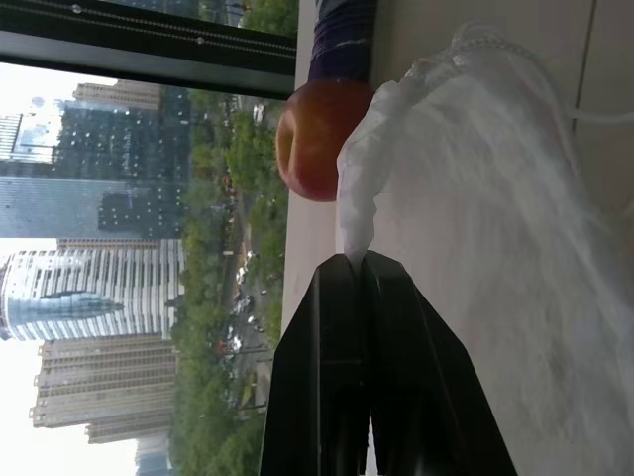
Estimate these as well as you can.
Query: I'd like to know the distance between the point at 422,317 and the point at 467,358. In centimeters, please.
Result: 1.0cm
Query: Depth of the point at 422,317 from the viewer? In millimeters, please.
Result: 67mm
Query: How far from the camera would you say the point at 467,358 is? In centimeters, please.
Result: 6.5cm
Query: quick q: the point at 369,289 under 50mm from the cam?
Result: Nope
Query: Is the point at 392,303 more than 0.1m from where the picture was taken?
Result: Nope
